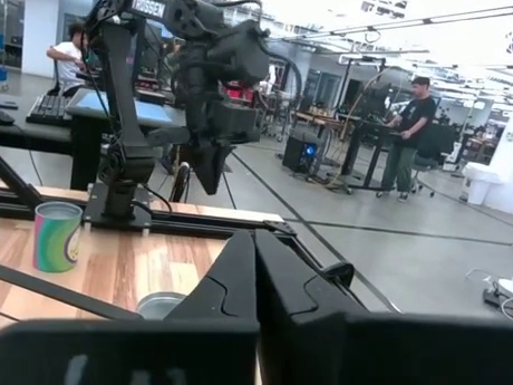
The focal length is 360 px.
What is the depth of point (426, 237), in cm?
388.9
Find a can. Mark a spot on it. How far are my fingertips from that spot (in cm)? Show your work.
Where the fingertips would meet: pixel (248, 248), depth ~ 10.9 cm
Can: pixel (58, 215), depth ~ 53.2 cm
Ahead = object depth - fingertip depth = 53.2 - 10.9 = 42.3 cm
Right of the fingertips ~ -23.9 cm
Down from the fingertips ~ 2.5 cm
Distance = sqrt(ahead**2 + right**2 + down**2) = sqrt(42.3**2 + (-23.9)**2 + 2.5**2) = 48.6 cm
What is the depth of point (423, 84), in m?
4.901
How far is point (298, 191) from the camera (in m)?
4.626
